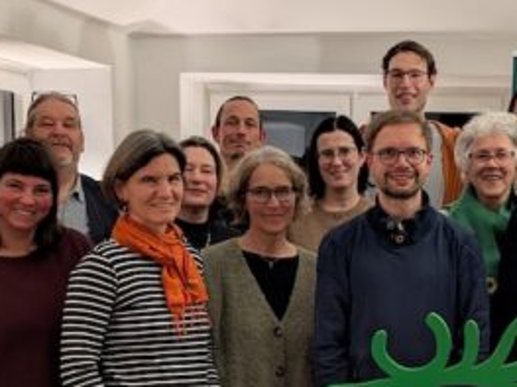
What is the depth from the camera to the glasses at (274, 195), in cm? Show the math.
Opposite edges: (248, 194), (294, 194)
Real size across the view ≈ 13.6 cm
Size in pixels = 294 - 248 = 46 px
Focal length ≈ 1050 px
Distance = focal length * real size / size in pixels = 1050 * 13.6 / 46 = 310.4 cm
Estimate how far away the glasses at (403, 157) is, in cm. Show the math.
Opposite edges: (369, 155), (430, 158)
Real size across the view ≈ 16.8 cm
Size in pixels = sqrt((430 - 369)^2 + (158 - 155)^2) = 61 px
Distance = focal length * real size / size in pixels = 1050 * 16.8 / 61 = 289.2 cm
